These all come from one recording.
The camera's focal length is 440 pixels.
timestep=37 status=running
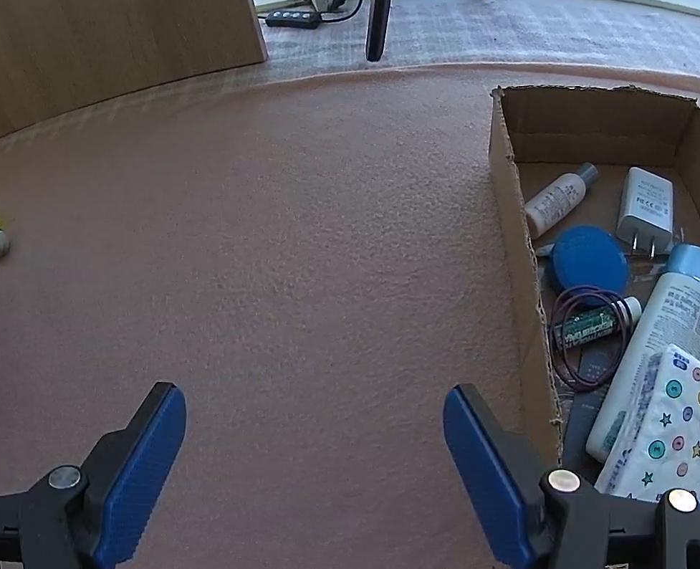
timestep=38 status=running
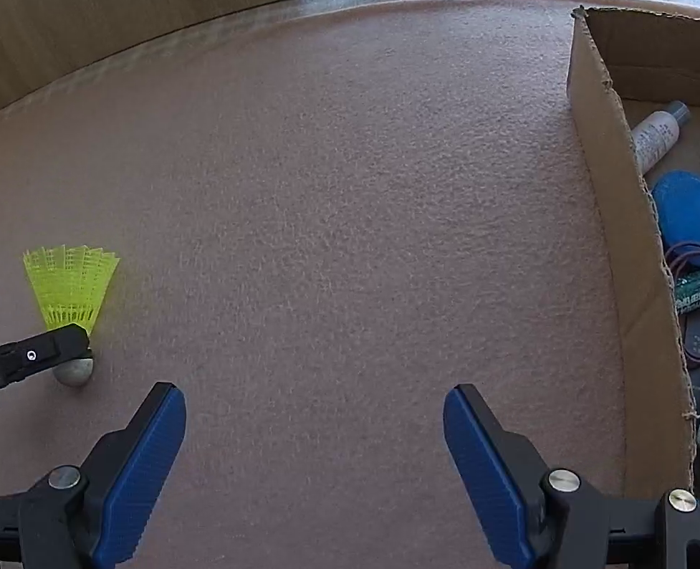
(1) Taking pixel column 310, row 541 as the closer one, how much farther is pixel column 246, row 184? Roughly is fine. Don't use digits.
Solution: Nine centimetres
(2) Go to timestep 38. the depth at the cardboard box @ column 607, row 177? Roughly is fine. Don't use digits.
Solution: Seventeen centimetres
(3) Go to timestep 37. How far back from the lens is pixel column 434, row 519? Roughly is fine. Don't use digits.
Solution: Nineteen centimetres
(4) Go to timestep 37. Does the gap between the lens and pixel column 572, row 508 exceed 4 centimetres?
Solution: Yes
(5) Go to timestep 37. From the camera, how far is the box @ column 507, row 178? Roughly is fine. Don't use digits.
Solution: Twenty-two centimetres
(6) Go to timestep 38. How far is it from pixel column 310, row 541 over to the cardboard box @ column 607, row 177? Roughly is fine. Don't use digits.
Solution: Twenty-one centimetres
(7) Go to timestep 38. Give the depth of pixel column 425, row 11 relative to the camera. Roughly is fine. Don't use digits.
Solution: Twenty-nine centimetres
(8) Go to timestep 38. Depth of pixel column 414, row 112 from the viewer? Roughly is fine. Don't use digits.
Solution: Twenty-five centimetres
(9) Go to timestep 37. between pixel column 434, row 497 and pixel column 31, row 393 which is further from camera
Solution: Pixel column 31, row 393
